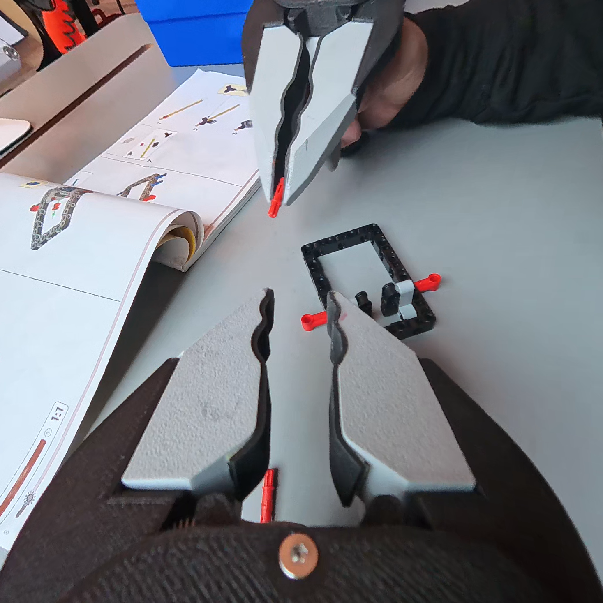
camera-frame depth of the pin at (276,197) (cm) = 18
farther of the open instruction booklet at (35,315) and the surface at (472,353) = open instruction booklet at (35,315)
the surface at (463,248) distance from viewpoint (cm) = 22
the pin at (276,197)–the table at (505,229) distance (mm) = 154
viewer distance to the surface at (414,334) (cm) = 19
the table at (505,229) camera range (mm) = 223
